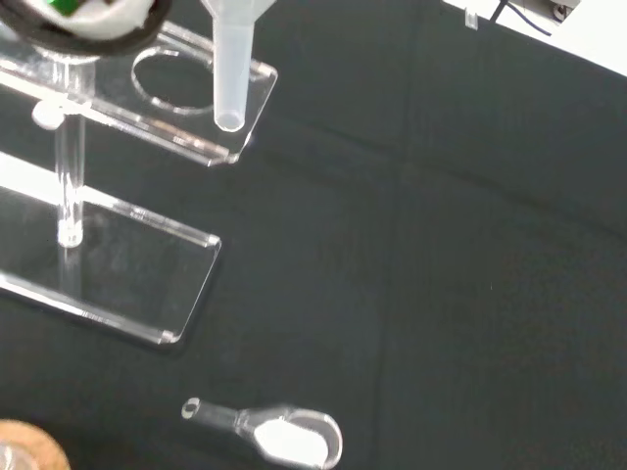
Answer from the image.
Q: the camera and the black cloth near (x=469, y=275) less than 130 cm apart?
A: Yes
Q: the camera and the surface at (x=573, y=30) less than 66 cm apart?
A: No
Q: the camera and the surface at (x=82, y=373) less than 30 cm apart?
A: No
